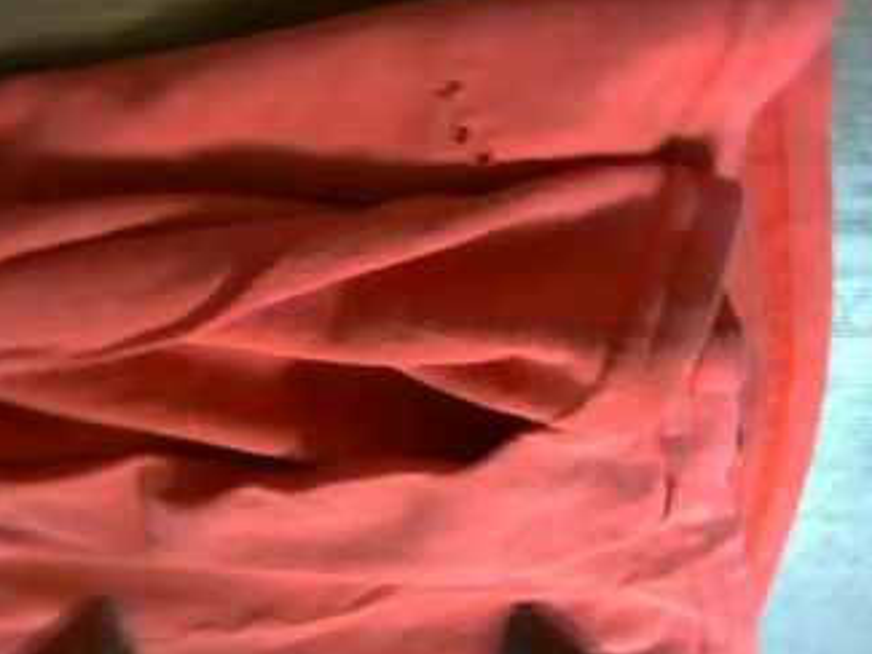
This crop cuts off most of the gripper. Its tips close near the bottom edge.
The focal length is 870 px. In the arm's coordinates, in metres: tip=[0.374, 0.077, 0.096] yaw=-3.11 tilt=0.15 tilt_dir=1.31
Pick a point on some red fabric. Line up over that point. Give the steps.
Red fabric: pixel (291, 336)
Going straight down, the gripper lands at: (330, 281)
Error right in the image ≈ -0.007 m
Error up in the image ≈ -0.014 m
Image right, in the arm's axes = (cos(yaw), sin(yaw)) = (cos(-3.11), sin(-3.11)) = (-1.000, -0.032)
Image up, in the arm's axes = (-sin(yaw), cos(yaw)) = (0.032, -1.000)
Move = error right · image right + error up · image up = -0.007 · (-1.000, -0.032) + (-0.014) · (0.032, -1.000) = (0.007, 0.014) m
Target = tip + move = (0.374, 0.077) + (0.007, 0.014) = (0.381, 0.091) m
Distance to move = √(0.007² + 0.014²) = 0.016 m
Lined up before the move (within 0.02 m)? 0.016 < 0.02, so yes
